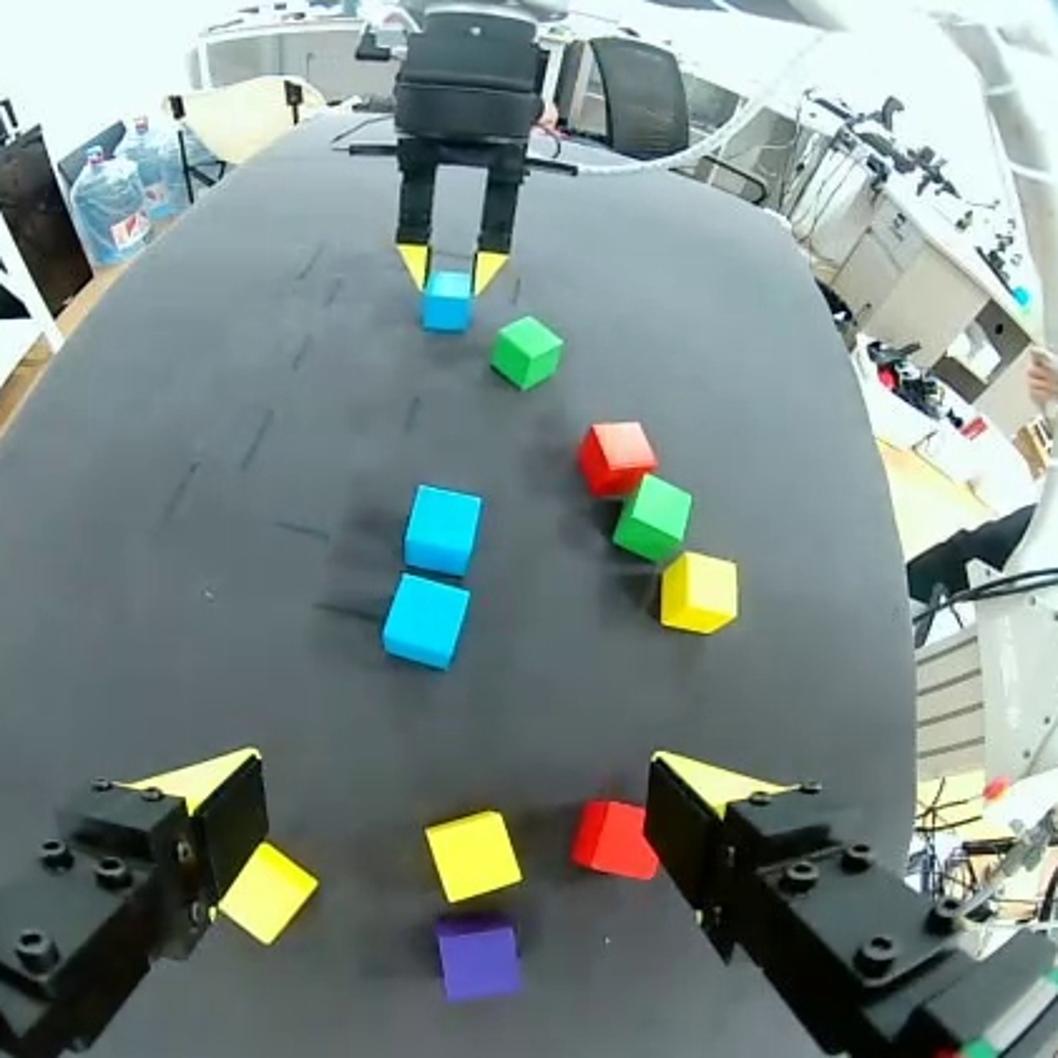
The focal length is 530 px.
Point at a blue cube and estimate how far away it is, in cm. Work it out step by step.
Location: (425, 606)
Edge pixels: (413, 659), (436, 582)
Apparent span = sqrt((436 - 413)**2 + (659 - 582)**2) = 80 px
Real span ~ 3.5 cm
Depth = focal length * real span / apparent span = 530 * 3.5 / 80 = 23.2 cm
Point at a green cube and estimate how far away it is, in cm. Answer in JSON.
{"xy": [526, 353], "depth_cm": 29.3}
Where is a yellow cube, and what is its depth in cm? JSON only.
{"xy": [471, 850], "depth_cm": 18.6}
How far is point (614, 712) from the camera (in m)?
0.243
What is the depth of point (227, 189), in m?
0.416
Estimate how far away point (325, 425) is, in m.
0.295
